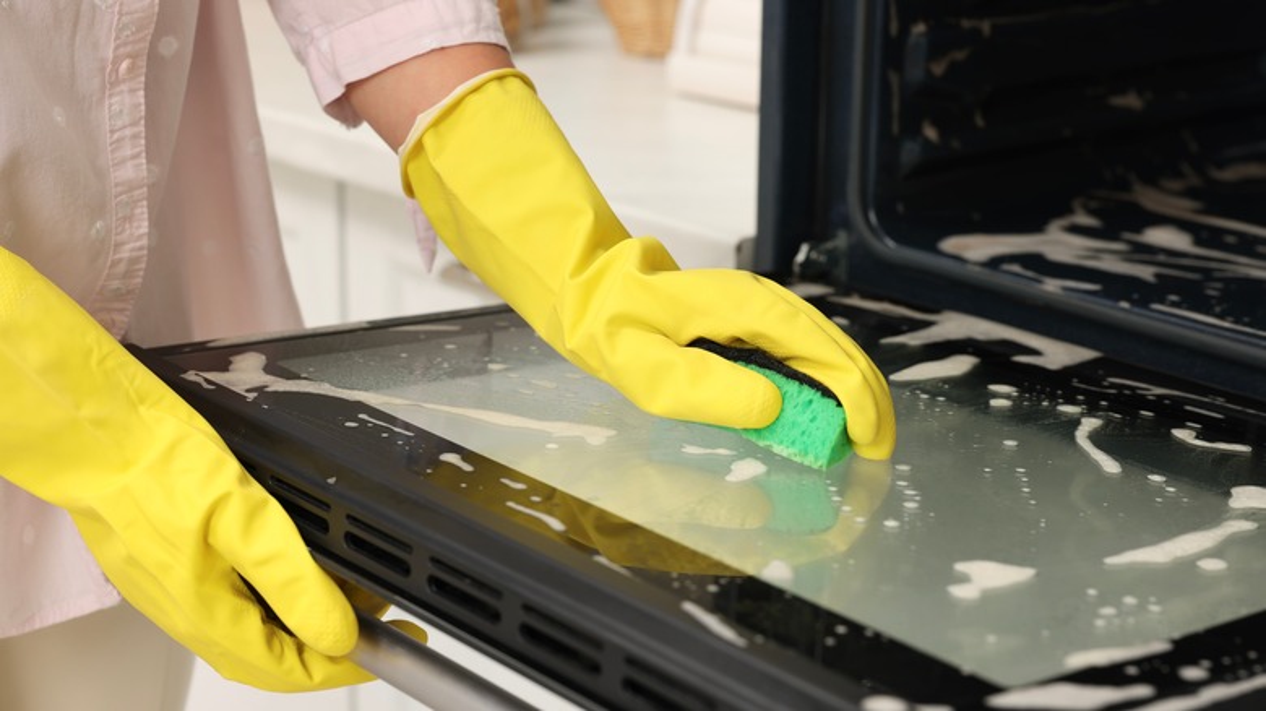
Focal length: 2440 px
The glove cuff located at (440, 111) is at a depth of 128.2 cm.
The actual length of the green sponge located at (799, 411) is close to 8.0 cm.
